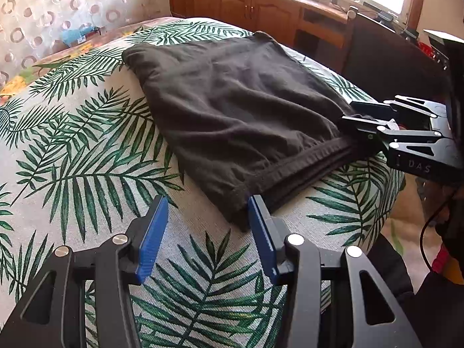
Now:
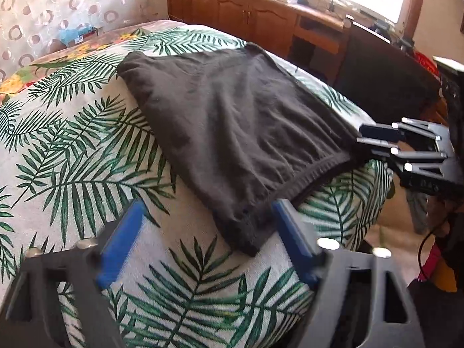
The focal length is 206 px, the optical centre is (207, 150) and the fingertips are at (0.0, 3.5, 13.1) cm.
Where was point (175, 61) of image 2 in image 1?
[181, 48]
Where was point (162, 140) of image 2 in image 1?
[167, 129]
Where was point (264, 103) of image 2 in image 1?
[272, 88]
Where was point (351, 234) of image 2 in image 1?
[370, 225]
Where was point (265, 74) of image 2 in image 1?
[273, 61]
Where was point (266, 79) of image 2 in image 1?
[275, 66]
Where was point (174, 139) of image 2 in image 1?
[180, 127]
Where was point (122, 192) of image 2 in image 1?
[126, 185]
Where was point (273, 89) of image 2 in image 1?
[282, 75]
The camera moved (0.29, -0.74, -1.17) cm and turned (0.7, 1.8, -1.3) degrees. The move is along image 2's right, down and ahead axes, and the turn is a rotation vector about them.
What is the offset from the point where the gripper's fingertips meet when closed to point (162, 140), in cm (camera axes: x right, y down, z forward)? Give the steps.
Same point in image 1: (167, 129)
Lens distortion: small
With the camera's turn undone = (167, 129) rotated by (-0.7, -1.8, 1.3) degrees = (161, 130)
Shift in y = 130 - 140 = -10 px
Pixels from centre = 130 - 150 = -20 px
Depth = (focal length * move down - pixels from centre * move ahead) / shift = (206 * (-0.74) - (-20) * (-1.17)) / (-10) = (-152.44 - 23.4) / (-10) = -175.84 / (-10) = 17.6 cm
Right of the camera: about -4.0 cm
Down from the camera: about -0.9 cm
From the fingertips = (right, down, depth) - fingertips = (-4.0, -0.9, 17.6) - (0.0, 3.5, 13.1) = (-4.0, -4.4, 4.5) cm
Between the fingers? no
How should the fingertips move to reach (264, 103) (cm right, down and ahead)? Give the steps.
Same point in image 1: (272, 88)
Lens distortion: small
With the camera's turn undone = (272, 88) rotated by (-0.7, -1.8, 1.3) degrees = (266, 93)
Shift in y = 93 - 103 = -10 px
Pixels from centre = 93 - 150 = -57 px
Depth = (focal length * move down - pixels from centre * move ahead) / shift = (206 * (-0.74) - (-57) * (-1.17)) / (-10) = (-152.44 - 66.69) / (-10) = -219.13 / (-10) = 21.9 cm
Right of the camera: about 6.3 cm
Down from the camera: about -5.3 cm
From the fingertips = (right, down, depth) - fingertips = (6.3, -5.3, 21.9) - (0.0, 3.5, 13.1) = (6.3, -8.8, 8.8) cm
Between the fingers? no
